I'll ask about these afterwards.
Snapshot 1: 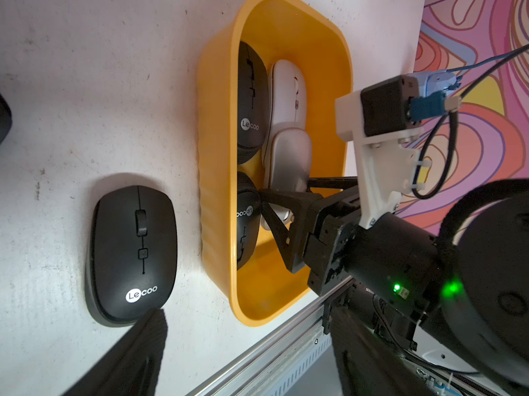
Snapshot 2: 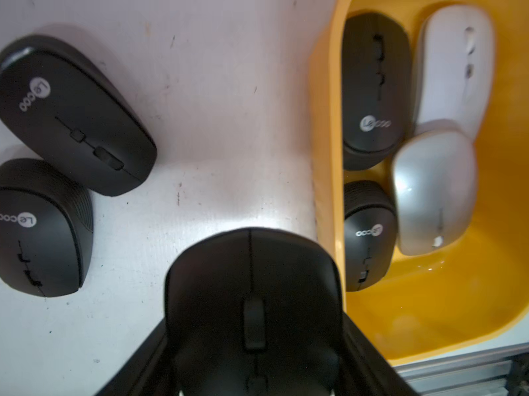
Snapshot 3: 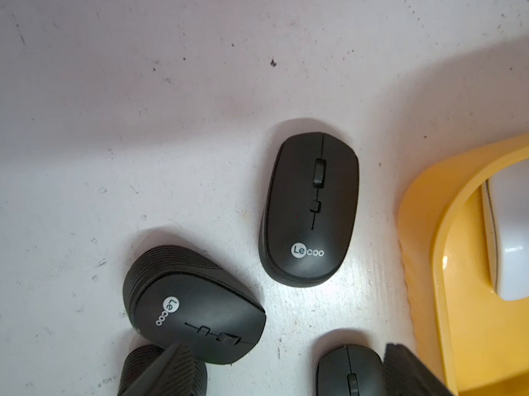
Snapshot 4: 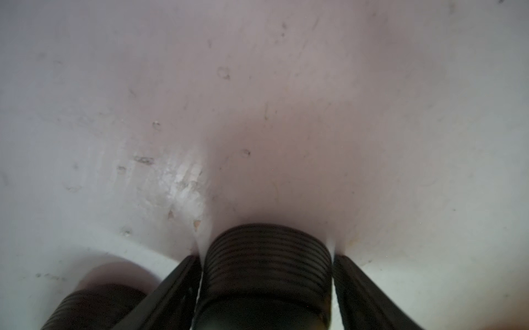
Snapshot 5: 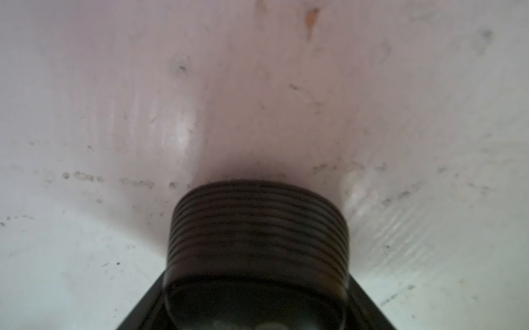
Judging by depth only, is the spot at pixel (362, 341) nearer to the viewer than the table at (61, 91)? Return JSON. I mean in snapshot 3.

{"estimate": false}

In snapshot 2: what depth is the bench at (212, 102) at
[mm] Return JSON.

{"estimate_mm": 158}

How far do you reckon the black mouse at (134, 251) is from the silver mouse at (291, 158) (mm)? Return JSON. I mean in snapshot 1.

{"estimate_mm": 167}

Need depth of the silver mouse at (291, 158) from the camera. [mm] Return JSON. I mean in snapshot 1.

{"estimate_mm": 243}

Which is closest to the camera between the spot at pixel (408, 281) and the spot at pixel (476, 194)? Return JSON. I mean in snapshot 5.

{"estimate": "spot at pixel (476, 194)"}

